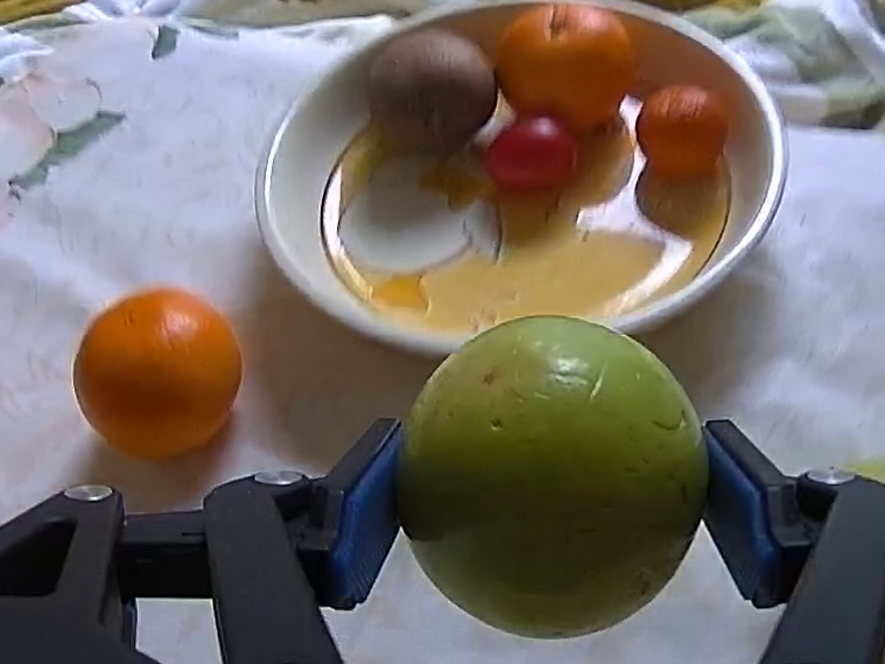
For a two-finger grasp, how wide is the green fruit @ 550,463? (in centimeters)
Close to 4.2 cm.
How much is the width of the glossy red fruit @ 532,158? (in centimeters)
Just about 3.5 cm.
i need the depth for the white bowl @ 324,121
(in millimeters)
Estimated at 351 mm.
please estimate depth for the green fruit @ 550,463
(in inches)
It's 4.2 in away.
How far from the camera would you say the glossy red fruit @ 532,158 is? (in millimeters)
Depth: 324 mm.
